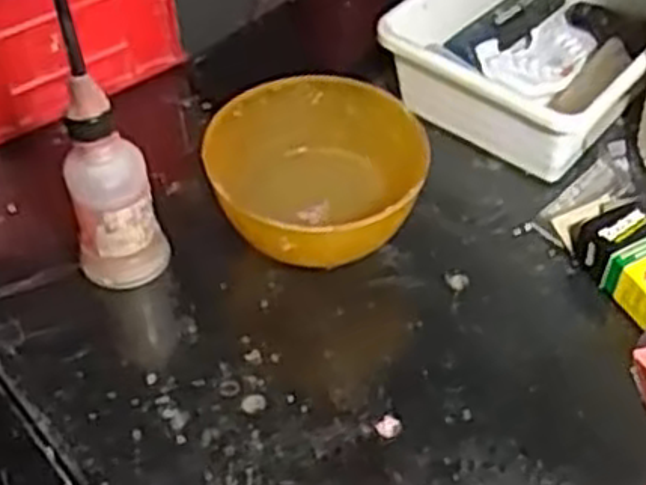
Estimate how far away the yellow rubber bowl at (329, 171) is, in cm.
53.5
